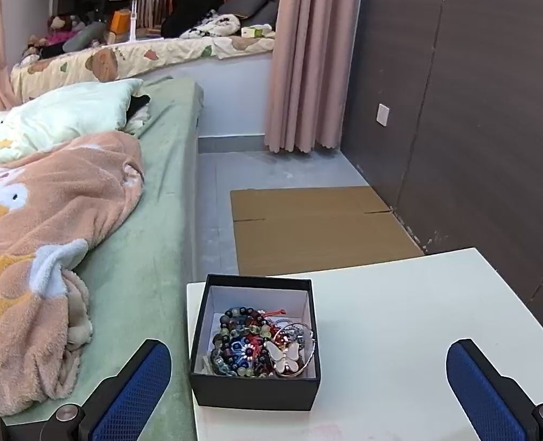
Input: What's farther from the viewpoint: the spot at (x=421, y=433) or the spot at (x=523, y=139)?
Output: Farther: the spot at (x=523, y=139)
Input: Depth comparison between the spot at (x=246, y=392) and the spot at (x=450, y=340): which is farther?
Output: That would be the spot at (x=450, y=340).
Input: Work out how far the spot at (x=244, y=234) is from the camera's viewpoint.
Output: Looks like 123.4 centimeters.
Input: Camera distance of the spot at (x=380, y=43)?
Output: Roughly 134.3 centimeters.
